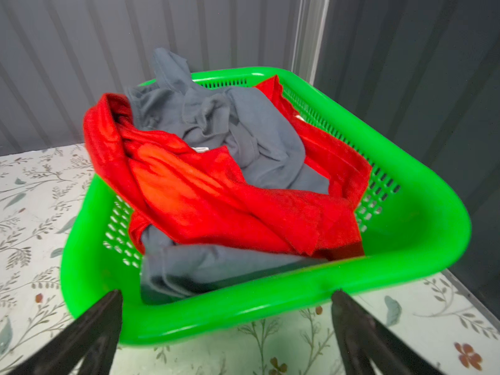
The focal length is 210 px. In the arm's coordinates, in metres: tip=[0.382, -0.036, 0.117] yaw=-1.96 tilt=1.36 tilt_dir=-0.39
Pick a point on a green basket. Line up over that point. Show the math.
Green basket: at (231, 305)
Going straight down, the gripper lands at: (227, 318)
Error right in the picture ≈ 0.002 m
Error up in the picture ≈ 0.005 m
Picture right, in the arm's axes = (cos(yaw), sin(yaw)) = (cos(-1.96), sin(-1.96)) = (-0.379, -0.925)
Picture up, in the arm's axes = (-sin(yaw), cos(yaw)) = (0.925, -0.379)
Move = error right × picture right + error up × picture up = 0.002 × (-0.379, -0.925) + 0.005 × (0.925, -0.379) = (0.004, -0.004) m
New position = tip + move = (0.382, -0.036) + (0.004, -0.004) = (0.386, -0.040) m
Distance to move = √(0.004² + (-0.004)²) = 0.006 m
Lined up to begin with (within 0.02 m)? 0.006 < 0.02, so yes
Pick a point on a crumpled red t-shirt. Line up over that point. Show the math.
Crumpled red t-shirt: at (213, 194)
Going straight down, the gripper lands at: (227, 318)
Error right in the picture ≈ -0.008 m
Error up in the picture ≈ 0.079 m
Picture right, in the arm's axes = (cos(yaw), sin(yaw)) = (cos(-1.96), sin(-1.96)) = (-0.379, -0.925)
Picture up, in the arm's axes = (-sin(yaw), cos(yaw)) = (0.925, -0.379)
Move = error right × picture right + error up × picture up = -0.008 × (-0.379, -0.925) + 0.079 × (0.925, -0.379) = (0.076, -0.023) m
New position = tip + move = (0.382, -0.036) + (0.076, -0.023) = (0.458, -0.059) m
Distance to move = √(0.076² + (-0.023)²) = 0.079 m
Lined up to begin with (within 0.02 m)? 0.079 ≥ 0.02, so no
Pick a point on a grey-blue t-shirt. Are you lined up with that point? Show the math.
Grey-blue t-shirt: at (231, 124)
Going straight down, the gripper lands at: (227, 318)
Error right in the picture ≈ 0.007 m
Error up in the picture ≈ 0.206 m
Picture right, in the arm's axes = (cos(yaw), sin(yaw)) = (cos(-1.96), sin(-1.96)) = (-0.379, -0.925)
Picture up, in the arm's axes = (-sin(yaw), cos(yaw)) = (0.925, -0.379)
Move = error right × picture right + error up × picture up = 0.007 × (-0.379, -0.925) + 0.206 × (0.925, -0.379) = (0.188, -0.085) m
New position = tip + move = (0.382, -0.036) + (0.188, -0.085) = (0.570, -0.121) m
Distance to move = √(0.188² + (-0.085)²) = 0.206 m
Lined up (within 0.02 m)? 0.206 ≥ 0.02, so no
